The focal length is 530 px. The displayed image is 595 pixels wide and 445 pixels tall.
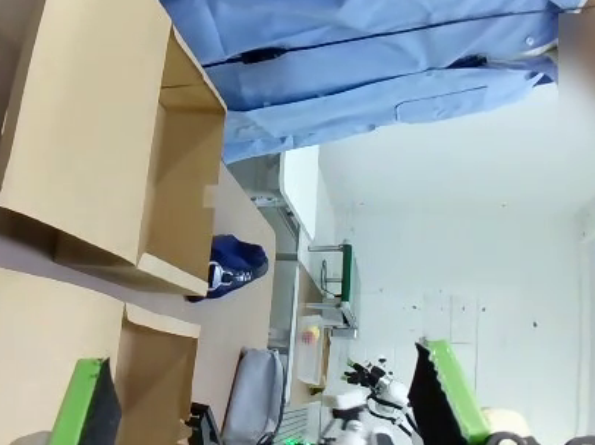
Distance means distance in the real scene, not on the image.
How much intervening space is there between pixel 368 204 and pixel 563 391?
214.2 cm

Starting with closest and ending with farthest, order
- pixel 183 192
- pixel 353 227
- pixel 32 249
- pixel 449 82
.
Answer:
pixel 32 249, pixel 183 192, pixel 449 82, pixel 353 227

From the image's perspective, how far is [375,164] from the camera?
3.826 m

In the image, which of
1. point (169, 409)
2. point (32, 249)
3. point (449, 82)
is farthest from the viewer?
point (449, 82)

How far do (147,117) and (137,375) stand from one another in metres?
0.306

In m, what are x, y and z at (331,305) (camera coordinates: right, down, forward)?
(0.164, 0.386, 2.463)

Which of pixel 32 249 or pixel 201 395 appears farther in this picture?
pixel 201 395

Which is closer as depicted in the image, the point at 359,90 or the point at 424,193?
the point at 359,90

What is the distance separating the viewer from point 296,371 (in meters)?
2.133

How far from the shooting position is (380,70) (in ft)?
2.373

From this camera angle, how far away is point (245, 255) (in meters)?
0.840

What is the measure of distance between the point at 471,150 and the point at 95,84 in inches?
136.90

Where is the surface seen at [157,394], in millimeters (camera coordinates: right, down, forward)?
(-157, 198, 570)

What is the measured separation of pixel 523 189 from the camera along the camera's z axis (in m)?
3.819

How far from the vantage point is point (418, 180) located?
3.928 metres

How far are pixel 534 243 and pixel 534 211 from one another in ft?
0.902

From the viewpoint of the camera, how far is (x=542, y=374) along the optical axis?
355.8cm

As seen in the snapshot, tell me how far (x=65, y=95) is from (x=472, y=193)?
12.981ft

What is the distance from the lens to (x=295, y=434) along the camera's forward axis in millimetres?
2423

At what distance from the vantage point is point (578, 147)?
330.6 centimetres

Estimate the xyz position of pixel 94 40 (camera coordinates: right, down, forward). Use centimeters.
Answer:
(-14.6, -13.5, 35.4)

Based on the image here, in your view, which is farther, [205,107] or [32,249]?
[205,107]

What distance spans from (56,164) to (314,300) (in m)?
2.079
